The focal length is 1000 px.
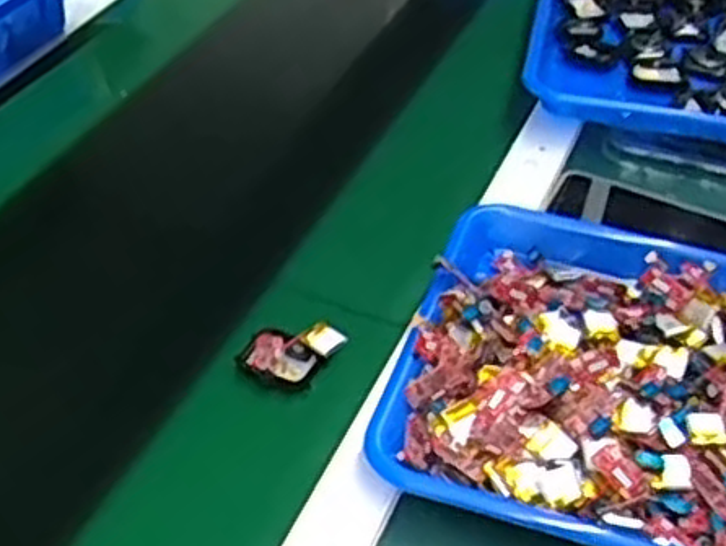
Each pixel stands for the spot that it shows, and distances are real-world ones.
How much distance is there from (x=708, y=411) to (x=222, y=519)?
0.263 metres

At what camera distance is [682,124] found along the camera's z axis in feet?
2.483

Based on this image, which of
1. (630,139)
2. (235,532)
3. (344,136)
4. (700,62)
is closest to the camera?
(235,532)

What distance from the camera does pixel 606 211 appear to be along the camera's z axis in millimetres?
727

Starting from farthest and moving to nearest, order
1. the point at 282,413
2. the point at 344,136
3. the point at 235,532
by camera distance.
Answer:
the point at 344,136, the point at 282,413, the point at 235,532

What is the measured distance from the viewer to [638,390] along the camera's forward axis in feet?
1.781

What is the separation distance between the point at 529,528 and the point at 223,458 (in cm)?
16.5

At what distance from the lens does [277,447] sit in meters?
0.539

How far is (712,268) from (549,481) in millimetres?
217

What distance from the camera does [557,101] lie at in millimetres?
764

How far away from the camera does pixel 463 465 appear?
50.3 centimetres

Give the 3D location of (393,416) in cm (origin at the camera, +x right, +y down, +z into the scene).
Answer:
(1.6, 7.6, 52.7)

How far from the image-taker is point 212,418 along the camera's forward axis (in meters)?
0.553

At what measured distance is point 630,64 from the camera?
834mm

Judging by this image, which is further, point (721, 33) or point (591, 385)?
point (721, 33)

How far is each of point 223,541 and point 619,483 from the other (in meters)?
0.196

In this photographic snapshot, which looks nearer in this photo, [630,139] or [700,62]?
[630,139]

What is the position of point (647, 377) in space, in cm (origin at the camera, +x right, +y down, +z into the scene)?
(15.5, 5.8, 55.6)

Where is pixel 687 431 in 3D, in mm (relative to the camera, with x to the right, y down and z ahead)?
(168, 83, 528)

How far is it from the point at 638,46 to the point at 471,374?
17.16 inches

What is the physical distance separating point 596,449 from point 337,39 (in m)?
1.426

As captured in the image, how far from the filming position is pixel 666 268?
615 mm
